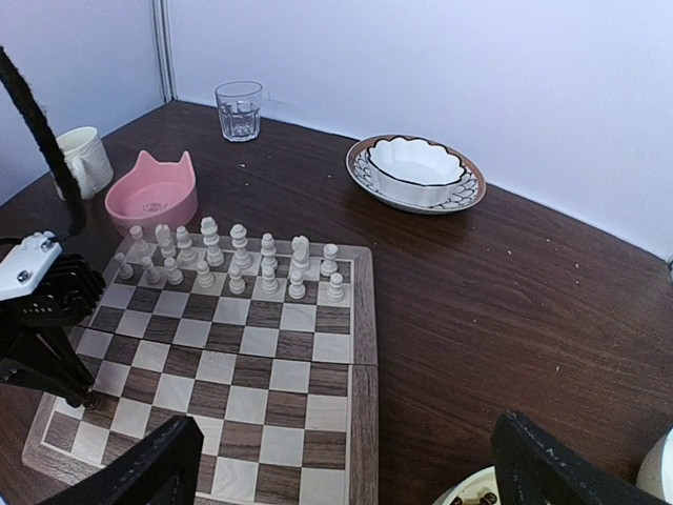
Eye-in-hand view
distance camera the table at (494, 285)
Around 39.2 cm.
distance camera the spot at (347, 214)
Around 46.6 cm.
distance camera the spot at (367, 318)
Around 31.8 cm.
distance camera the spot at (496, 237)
Around 45.9 cm.
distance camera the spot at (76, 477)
Around 17.8 cm.
